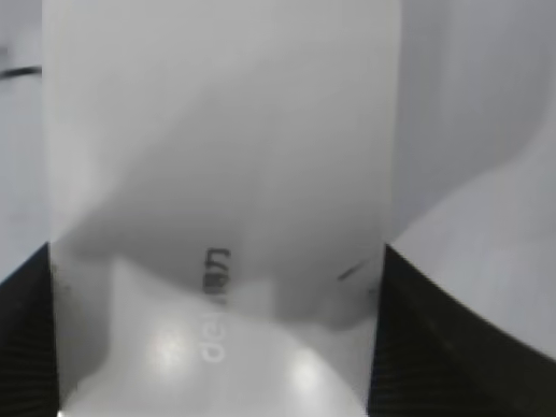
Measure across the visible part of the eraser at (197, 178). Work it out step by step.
Actual span ≈ 6.1 cm
Edges: (48, 178), (390, 178)
Span in the image = 390 − 48 = 342 px
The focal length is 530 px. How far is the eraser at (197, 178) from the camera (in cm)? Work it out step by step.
Depth = focal length × actual span / span in the image = 530 × 6.1 / 342 = 9.5 cm
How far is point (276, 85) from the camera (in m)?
0.092
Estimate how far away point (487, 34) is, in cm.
11.6
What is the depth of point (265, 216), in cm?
9.5
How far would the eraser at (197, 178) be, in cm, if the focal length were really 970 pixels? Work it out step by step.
Depth = focal length × actual span / span in the image = 970 × 6.1 / 342 = 17.3 cm
